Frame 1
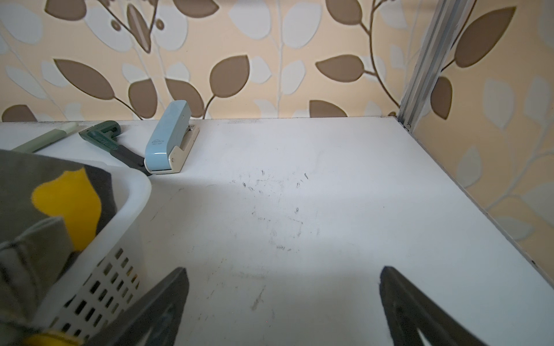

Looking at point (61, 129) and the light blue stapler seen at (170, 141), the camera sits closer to the light blue stapler seen at (170, 141).
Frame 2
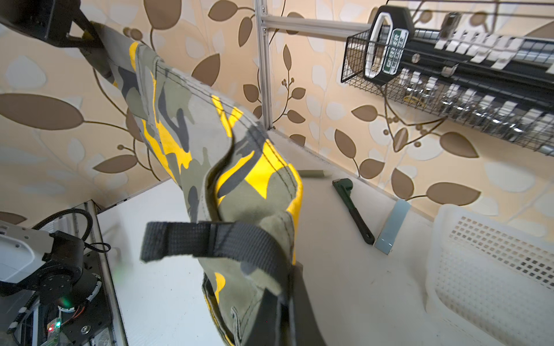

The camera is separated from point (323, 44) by 24.2 inches.
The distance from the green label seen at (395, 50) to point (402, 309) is 19.1 inches.
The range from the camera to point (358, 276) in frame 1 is 7.7 inches.
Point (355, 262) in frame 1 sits 8.2 inches from the camera.
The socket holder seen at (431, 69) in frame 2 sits 13.1 inches from the camera.
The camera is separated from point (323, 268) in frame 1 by 8.0 inches.
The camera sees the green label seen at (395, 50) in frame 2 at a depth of 14.5 inches.
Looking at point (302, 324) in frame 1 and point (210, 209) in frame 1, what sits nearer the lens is point (302, 324) in frame 1.
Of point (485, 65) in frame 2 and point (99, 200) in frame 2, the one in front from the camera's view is point (485, 65) in frame 2.
